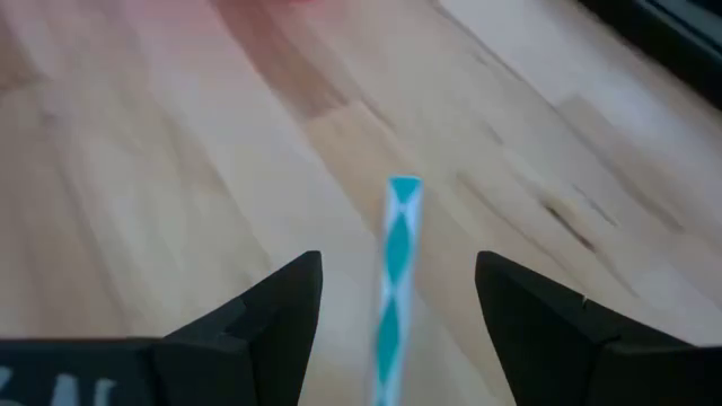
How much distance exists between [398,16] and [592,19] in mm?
148

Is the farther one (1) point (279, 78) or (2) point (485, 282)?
(1) point (279, 78)

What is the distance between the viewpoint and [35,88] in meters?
0.172

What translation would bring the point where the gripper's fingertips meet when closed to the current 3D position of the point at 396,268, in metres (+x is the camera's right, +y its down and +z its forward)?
(0.003, 0.008, 0.043)

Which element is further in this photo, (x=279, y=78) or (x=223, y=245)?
(x=279, y=78)

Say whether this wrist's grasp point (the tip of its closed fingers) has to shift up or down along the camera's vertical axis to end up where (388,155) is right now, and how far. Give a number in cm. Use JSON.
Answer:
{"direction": "up", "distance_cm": 4.4}

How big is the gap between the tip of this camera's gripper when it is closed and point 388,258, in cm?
4.6

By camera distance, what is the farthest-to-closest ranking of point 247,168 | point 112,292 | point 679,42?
1. point 679,42
2. point 247,168
3. point 112,292

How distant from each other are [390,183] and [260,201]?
2.40 inches

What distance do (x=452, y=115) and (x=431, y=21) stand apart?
7.6cm

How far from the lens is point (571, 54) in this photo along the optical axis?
9.56 inches

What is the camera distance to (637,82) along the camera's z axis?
23.6 cm

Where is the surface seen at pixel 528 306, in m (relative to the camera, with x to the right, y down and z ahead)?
(0.034, 0.021, 0.076)

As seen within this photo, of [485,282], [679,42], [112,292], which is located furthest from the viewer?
[679,42]

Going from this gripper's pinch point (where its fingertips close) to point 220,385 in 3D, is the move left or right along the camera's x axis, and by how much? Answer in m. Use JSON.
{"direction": "left", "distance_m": 0.029}

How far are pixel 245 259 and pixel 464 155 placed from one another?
0.392 ft

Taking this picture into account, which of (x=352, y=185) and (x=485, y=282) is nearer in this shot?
(x=485, y=282)

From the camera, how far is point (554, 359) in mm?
68

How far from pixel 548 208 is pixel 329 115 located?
0.399 ft

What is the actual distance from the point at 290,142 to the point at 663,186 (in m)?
0.203

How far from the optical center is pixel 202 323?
63 millimetres

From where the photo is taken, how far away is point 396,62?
0.695 feet

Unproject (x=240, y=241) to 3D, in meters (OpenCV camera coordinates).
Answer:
(-0.053, 0.015, 0.153)

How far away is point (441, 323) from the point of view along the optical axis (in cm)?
14.9

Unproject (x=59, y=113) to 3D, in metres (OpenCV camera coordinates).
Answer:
(-0.143, -0.043, 0.167)

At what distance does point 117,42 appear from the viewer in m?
0.192

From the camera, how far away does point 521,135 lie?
20.2cm
